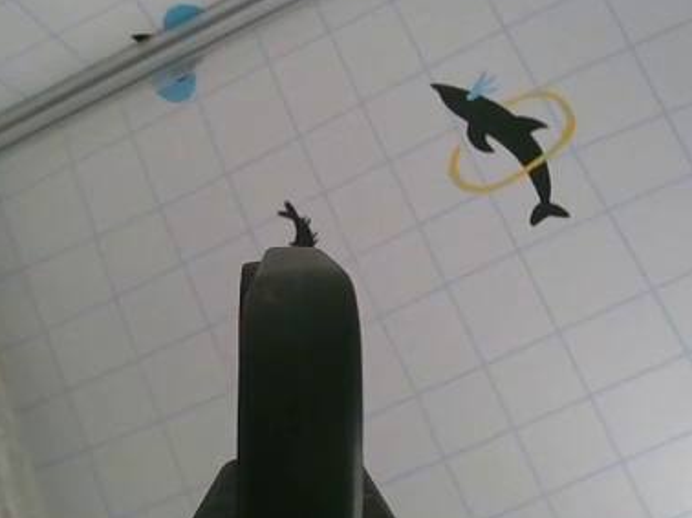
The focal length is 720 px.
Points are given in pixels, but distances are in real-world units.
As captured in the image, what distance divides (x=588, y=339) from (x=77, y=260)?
21.15 inches

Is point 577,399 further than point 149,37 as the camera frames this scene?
No

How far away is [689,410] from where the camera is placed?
0.695 metres

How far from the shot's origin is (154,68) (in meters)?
0.775

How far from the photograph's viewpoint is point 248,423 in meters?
0.067

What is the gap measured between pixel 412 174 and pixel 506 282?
0.471ft

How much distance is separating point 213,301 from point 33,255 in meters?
0.217

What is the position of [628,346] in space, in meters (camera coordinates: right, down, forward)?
(0.267, 0.083, 0.707)

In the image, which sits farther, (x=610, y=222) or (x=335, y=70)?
(x=335, y=70)

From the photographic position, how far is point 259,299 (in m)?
0.071

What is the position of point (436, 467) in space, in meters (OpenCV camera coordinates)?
(0.086, 0.202, 0.708)

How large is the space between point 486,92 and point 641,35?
16.3 centimetres

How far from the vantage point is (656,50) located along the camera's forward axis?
0.742 metres

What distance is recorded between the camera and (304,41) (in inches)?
30.70

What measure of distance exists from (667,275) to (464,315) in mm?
195

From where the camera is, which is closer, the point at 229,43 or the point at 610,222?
the point at 610,222

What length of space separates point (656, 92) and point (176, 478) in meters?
0.620

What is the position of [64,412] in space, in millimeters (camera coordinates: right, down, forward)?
(-302, 165, 747)

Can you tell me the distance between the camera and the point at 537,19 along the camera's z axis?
758 mm

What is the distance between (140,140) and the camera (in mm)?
784

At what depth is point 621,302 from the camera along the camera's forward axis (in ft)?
2.341
